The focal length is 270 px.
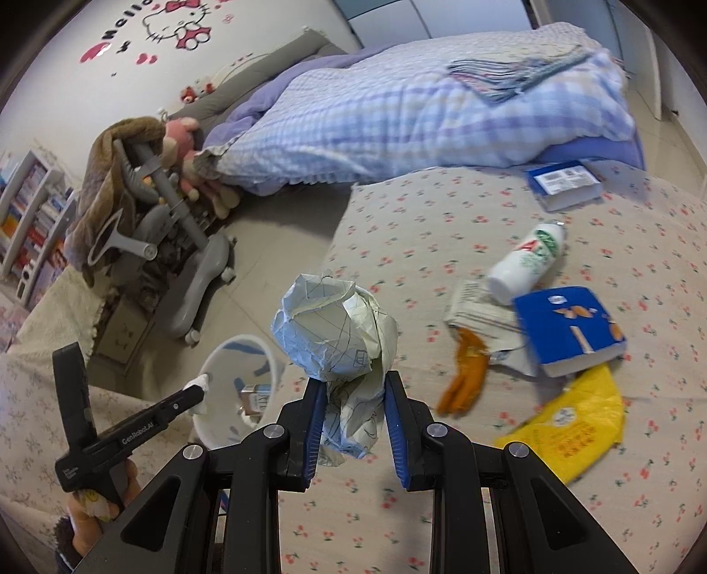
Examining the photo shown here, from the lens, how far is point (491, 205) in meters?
0.291

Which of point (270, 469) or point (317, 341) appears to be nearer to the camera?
point (270, 469)

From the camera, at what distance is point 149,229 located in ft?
2.600

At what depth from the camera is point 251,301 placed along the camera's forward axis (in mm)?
964

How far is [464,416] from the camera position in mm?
199

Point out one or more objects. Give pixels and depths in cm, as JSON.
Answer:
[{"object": "floral bed", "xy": [442, 212], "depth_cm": 32.1}, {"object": "crumpled lined paper ball", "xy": [336, 327], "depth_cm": 10.5}]

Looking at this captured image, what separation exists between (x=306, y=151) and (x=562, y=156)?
0.583 m

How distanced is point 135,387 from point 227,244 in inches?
39.28

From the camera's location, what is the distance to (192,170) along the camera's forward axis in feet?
3.774

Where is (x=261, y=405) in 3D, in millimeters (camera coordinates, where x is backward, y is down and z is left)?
(-417, 157, 157)

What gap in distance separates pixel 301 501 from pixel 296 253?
885 millimetres

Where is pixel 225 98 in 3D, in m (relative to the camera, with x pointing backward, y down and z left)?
(-1.155, -1.317, 0.805)

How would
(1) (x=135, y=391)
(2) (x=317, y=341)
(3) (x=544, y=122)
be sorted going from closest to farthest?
(2) (x=317, y=341)
(3) (x=544, y=122)
(1) (x=135, y=391)

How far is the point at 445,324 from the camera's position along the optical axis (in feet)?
0.817

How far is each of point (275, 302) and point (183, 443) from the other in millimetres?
556

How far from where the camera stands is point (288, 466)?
0.217 feet

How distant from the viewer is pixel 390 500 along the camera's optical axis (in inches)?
7.33

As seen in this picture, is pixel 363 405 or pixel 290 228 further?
pixel 290 228
